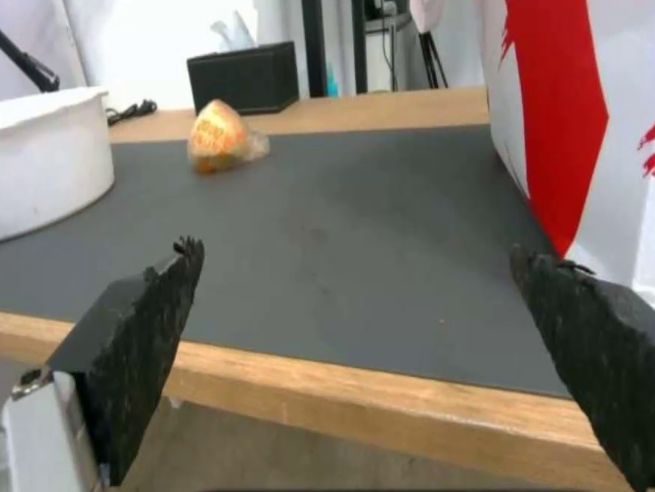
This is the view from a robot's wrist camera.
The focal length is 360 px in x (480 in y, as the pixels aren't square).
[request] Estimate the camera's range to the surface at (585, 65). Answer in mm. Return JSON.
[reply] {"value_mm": 175}
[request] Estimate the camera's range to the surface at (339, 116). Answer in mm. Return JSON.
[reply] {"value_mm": 664}
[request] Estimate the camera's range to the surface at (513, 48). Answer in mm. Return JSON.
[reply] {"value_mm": 234}
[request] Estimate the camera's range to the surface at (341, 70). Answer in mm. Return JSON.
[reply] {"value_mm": 1346}
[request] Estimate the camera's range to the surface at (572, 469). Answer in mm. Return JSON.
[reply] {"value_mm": 179}
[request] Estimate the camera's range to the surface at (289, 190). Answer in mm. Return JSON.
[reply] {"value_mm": 419}
